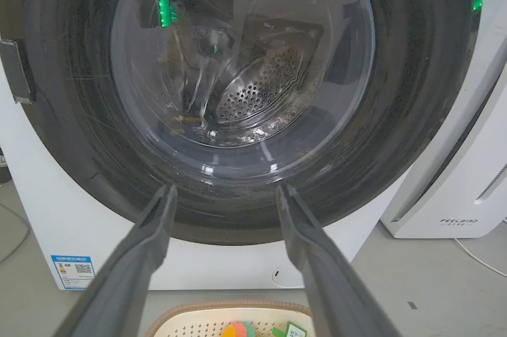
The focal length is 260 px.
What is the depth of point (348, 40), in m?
0.31
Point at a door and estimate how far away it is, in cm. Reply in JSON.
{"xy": [72, 153], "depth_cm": 30.4}
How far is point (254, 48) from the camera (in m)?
0.33
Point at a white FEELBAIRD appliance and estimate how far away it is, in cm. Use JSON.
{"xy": [489, 153], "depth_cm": 59.7}
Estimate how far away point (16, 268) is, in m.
0.57
